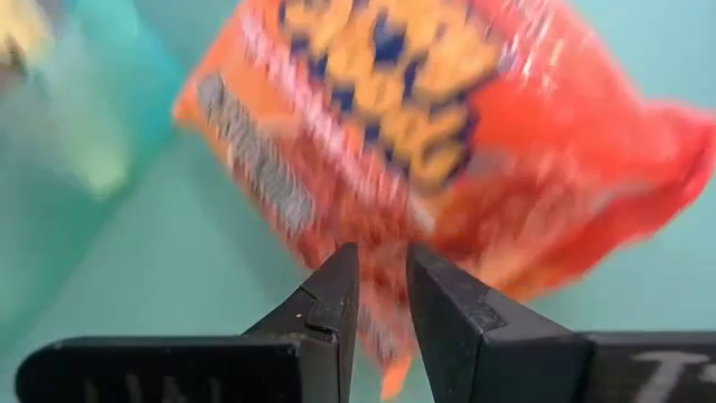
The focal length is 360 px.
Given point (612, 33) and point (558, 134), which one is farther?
point (612, 33)

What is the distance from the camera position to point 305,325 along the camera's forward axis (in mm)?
60

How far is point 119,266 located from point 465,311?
0.143m

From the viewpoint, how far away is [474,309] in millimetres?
66

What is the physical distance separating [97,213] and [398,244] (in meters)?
0.127

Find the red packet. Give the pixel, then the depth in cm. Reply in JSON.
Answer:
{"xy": [449, 133], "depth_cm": 9.6}

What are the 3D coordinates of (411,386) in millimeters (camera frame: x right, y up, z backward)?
(19, -65, -128)

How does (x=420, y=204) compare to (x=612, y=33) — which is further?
(x=612, y=33)

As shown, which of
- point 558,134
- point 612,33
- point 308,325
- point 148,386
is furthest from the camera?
point 612,33

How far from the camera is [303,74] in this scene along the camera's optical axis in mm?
105

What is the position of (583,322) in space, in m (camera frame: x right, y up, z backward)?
(0.081, -0.043, -0.129)

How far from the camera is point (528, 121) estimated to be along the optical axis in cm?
9.2

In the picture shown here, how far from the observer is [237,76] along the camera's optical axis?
112 millimetres

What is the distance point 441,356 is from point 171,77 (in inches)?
5.70

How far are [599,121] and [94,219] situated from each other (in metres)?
0.180

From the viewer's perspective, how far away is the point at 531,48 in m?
0.092

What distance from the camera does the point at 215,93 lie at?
0.378 feet

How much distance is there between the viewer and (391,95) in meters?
0.099
